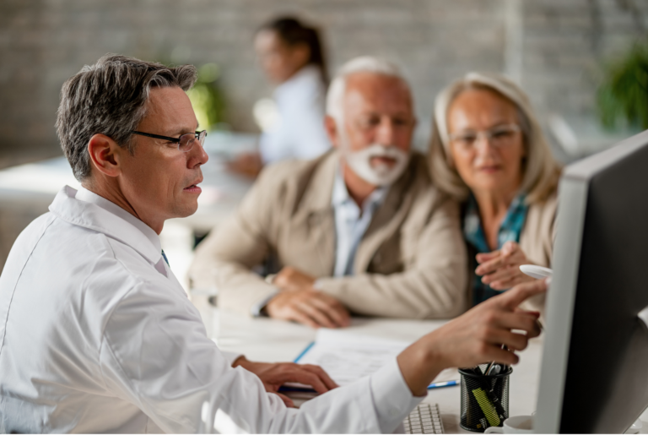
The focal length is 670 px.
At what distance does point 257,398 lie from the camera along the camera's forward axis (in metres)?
0.89

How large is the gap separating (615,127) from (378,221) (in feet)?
6.47

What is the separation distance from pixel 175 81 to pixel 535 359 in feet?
3.18

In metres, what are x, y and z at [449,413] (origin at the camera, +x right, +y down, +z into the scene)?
(0.22, 0.34, 1.17)

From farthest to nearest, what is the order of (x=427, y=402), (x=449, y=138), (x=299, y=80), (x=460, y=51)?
(x=460, y=51) → (x=299, y=80) → (x=449, y=138) → (x=427, y=402)

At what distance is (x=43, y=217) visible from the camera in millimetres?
1062

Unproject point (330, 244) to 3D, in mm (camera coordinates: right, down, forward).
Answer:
(19, 82, 2043)

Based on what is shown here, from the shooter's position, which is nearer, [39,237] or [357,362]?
[39,237]

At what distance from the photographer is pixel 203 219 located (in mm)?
2863

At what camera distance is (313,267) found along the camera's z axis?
6.78 ft

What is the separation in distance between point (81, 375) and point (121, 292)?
0.16 meters

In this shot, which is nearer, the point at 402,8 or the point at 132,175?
the point at 132,175

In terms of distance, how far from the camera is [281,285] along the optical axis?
6.15 feet

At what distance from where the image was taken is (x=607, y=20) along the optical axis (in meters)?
3.71

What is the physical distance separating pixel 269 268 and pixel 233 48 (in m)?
3.63

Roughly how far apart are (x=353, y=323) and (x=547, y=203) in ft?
2.02

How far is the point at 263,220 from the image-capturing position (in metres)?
2.09

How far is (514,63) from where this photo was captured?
173 inches

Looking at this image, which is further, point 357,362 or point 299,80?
point 299,80

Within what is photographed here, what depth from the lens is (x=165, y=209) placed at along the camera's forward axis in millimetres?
1076

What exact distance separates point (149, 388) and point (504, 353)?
17.6 inches

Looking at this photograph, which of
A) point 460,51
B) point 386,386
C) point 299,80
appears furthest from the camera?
point 460,51

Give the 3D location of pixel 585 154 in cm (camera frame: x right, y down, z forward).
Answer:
(141, -34, 362)
